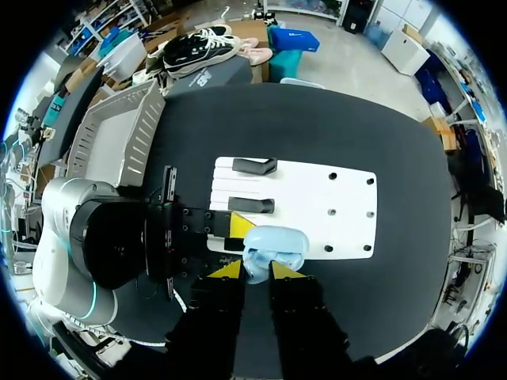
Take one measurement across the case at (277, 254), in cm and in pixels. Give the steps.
Actual size ≈ 4.2 cm
Opposite edges: (242, 254), (305, 254)
Size in the image = 305 - 242 = 63 px
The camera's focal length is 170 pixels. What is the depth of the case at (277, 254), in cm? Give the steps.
Depth = focal length × actual size / size in the image = 170 × 4.2 / 63 = 11.3 cm
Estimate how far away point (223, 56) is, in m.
0.436
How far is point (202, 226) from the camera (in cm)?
13.3
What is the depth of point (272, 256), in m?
0.105
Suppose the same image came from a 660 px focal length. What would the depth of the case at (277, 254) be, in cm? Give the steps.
Depth = focal length × actual size / size in the image = 660 × 4.2 / 63 = 44.0 cm
